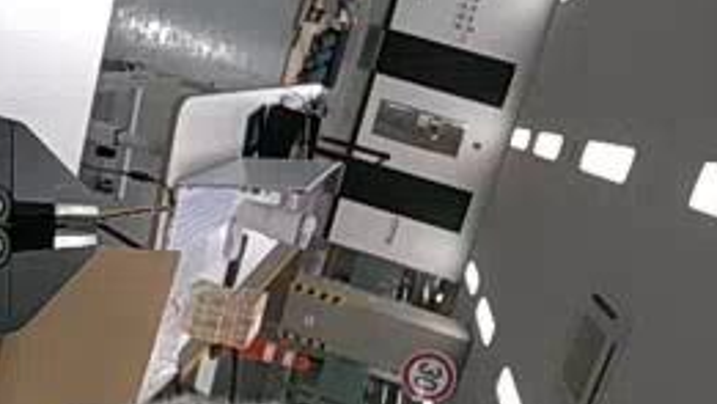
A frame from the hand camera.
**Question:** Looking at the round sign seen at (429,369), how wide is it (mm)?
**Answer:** I'd put it at 460 millimetres.

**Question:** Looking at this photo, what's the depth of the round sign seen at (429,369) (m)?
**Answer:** About 5.006 metres.

